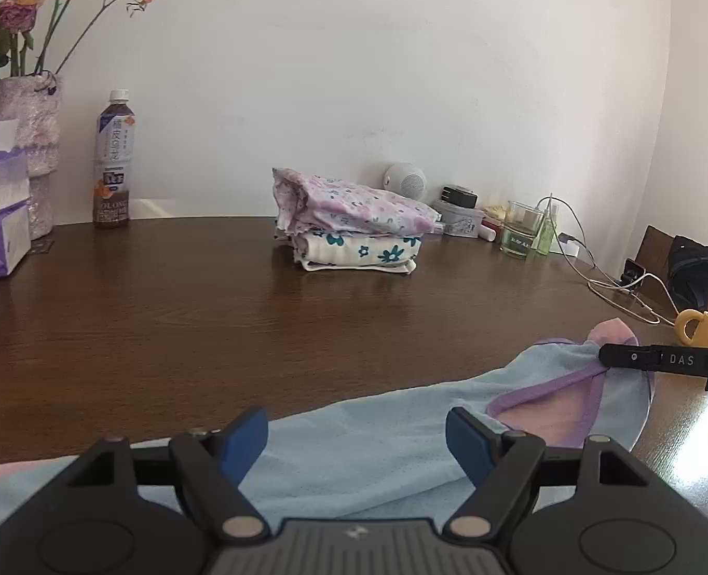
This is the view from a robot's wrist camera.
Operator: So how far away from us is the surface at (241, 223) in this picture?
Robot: 60.8 centimeters
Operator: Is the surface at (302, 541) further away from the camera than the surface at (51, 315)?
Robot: Nope
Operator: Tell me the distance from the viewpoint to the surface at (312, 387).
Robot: 26.2 centimeters
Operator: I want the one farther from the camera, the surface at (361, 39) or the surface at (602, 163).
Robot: The surface at (602, 163)
